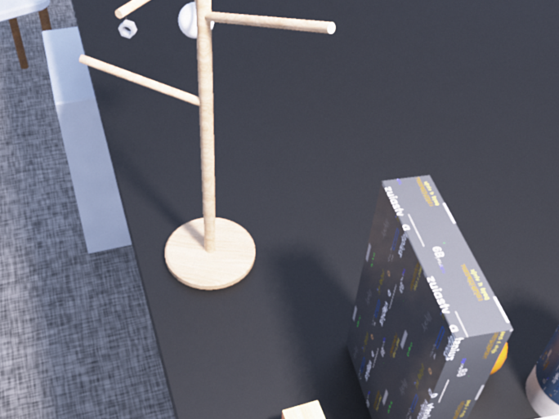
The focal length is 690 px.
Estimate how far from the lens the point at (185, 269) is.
About 97 centimetres.

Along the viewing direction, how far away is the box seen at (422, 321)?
Close to 64 centimetres.

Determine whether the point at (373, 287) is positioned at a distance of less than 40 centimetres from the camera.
no

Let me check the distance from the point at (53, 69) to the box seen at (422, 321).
I get 128 centimetres.

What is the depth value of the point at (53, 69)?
Somewhere near 164 centimetres.

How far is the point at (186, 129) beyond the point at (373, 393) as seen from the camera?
Around 38 centimetres, I think.

